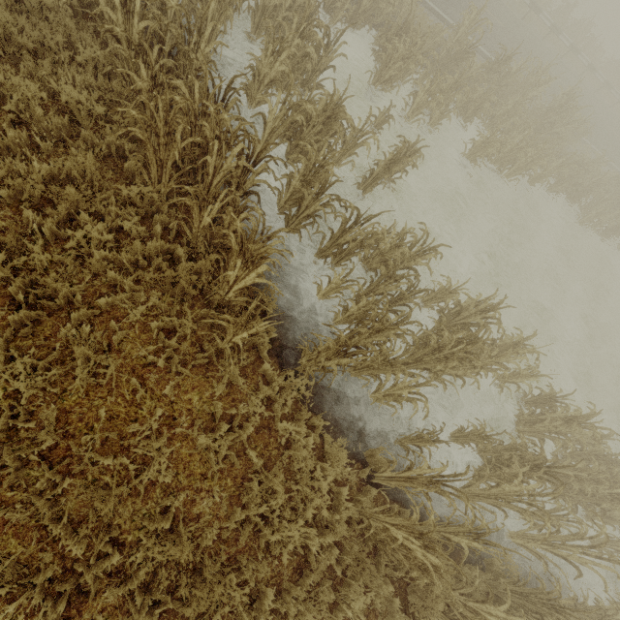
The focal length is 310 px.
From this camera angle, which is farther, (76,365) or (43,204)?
(43,204)

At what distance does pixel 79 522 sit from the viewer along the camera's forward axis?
3531 millimetres

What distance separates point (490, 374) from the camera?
27.4 feet

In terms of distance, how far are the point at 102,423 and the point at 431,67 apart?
42.4 feet

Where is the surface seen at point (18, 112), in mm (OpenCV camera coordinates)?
(-4046, -2740, 4309)

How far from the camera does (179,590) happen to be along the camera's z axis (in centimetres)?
340

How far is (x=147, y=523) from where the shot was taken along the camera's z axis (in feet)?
11.9

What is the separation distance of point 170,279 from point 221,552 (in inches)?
146

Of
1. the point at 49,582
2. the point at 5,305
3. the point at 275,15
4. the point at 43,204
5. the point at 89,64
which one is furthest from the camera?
the point at 275,15

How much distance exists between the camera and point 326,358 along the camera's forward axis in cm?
470

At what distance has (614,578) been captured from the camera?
25.6 feet

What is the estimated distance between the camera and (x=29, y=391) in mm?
3318

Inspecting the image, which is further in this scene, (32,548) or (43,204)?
(43,204)

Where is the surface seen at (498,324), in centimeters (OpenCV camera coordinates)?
(385, 29, 634)

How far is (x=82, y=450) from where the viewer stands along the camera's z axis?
3434 millimetres

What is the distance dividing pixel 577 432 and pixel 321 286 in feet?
22.0

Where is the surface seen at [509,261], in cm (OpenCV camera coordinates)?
(702, -173, 1094)

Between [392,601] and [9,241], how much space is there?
7.23m

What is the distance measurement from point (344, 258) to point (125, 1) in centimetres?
487

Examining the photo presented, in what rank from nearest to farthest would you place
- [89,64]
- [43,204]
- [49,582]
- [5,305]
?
[49,582]
[5,305]
[43,204]
[89,64]

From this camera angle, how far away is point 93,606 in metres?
3.38

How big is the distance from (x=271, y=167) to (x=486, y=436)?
274 inches

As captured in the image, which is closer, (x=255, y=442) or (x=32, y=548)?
(x=32, y=548)
